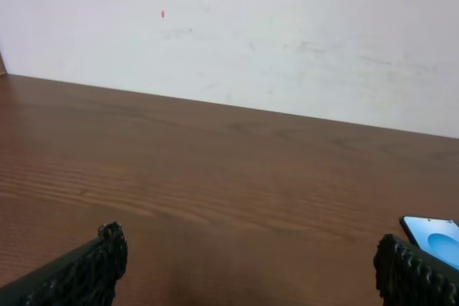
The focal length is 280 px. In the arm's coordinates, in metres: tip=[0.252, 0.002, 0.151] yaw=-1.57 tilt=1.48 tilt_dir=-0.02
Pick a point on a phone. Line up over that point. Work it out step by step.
Phone: at (437, 235)
Going straight down, the gripper lands: below the image
Gap right in the image ≈ 0.254 m
Gap up in the image ≈ 0.172 m
Image right, in the arm's axes = (cos(yaw), sin(yaw)) = (cos(-1.57), sin(-1.57)) = (0.001, -1.000)
Image up, in the arm's axes = (-sin(yaw), cos(yaw)) = (1.000, 0.001)
Move = gap right * image right + gap up * image up = 0.254 * (0.001, -1.000) + 0.172 * (1.000, 0.001) = (0.172, -0.254) m
Target = tip + move = (0.252, 0.002) + (0.172, -0.254) = (0.424, -0.252) m
Distance to move = sqrt(0.172^2 + (-0.254)^2) = 0.307 m
Lined up before moving (within 0.02 m)? 0.307 >= 0.02, so no
